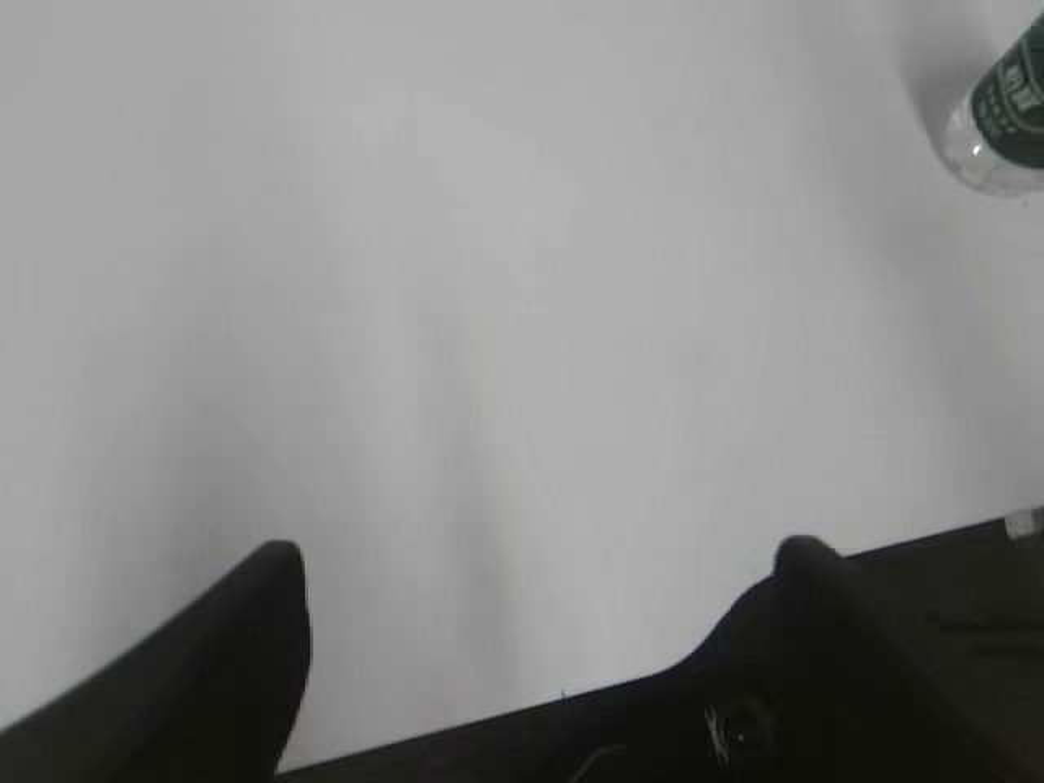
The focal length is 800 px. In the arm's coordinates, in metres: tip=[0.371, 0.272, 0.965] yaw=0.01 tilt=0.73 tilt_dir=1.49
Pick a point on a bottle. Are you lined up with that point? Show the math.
Bottle: at (995, 129)
Spot straight below the gripper: (491, 640)
Error right in the image ≈ 0.212 m
Error up in the image ≈ 0.212 m
Image right, in the arm's axes = (cos(yaw), sin(yaw)) = (cos(0.01), sin(0.01)) = (1.000, 0.010)
Image up, in the arm's axes = (-sin(yaw), cos(yaw)) = (-0.010, 1.000)
Move = error right × image right + error up × image up = 0.212 × (1.000, 0.010) + 0.212 × (-0.010, 1.000) = (0.210, 0.214) m
Goal = tip + move = (0.371, 0.272) + (0.210, 0.214) = (0.581, 0.486) m
Length of the move = √(0.210² + 0.214²) = 0.300 m
Lined up (within 0.02 m)? 0.300 ≥ 0.02, so no
